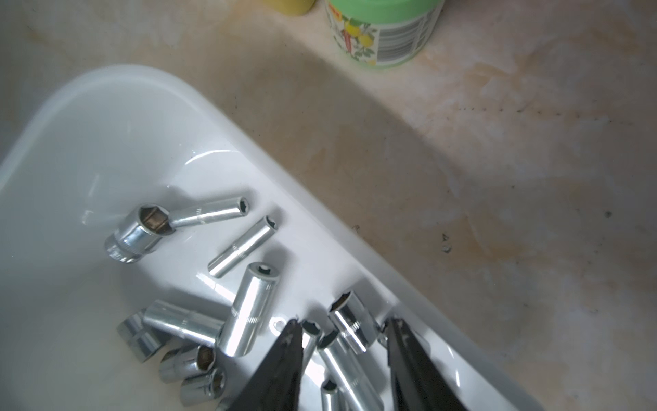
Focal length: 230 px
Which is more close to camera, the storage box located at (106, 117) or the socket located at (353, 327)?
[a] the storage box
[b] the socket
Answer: a
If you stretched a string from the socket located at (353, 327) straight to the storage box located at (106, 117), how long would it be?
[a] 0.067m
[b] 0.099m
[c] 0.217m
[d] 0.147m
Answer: d
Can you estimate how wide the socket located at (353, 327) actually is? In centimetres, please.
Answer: 2.0cm
